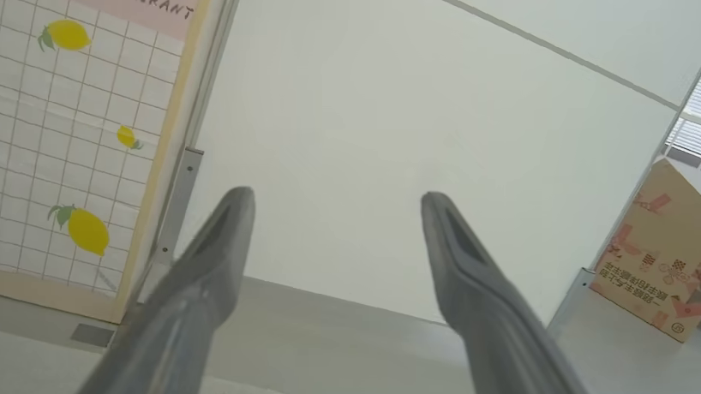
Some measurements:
Work out how far the cardboard box located at (674, 258) is from the camera's viewpoint. (Unit: cm) Number only.

205.5

What's the as-the-crow-flies distance from the surface at (319, 258) to the cardboard box located at (674, 258) (cm)? Number only.

183.6

how far away is the surface at (506, 176) from the surface at (176, 158)
(Unit: cm) Number only.

81.9

does the surface at (618, 123) exceed 60cm in distance from the camera
True or false?

true

